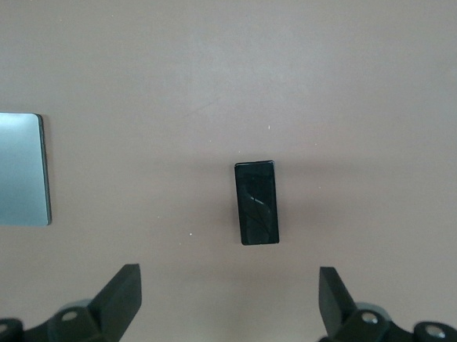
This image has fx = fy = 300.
With respect to the gripper, is the phone located at (255, 177) located on the left or on the right? Right.
How far ahead of your fingertips is the phone located at (255, 177), counting only the way the gripper faces? Round it. Spell it out. Thirty-eight centimetres.
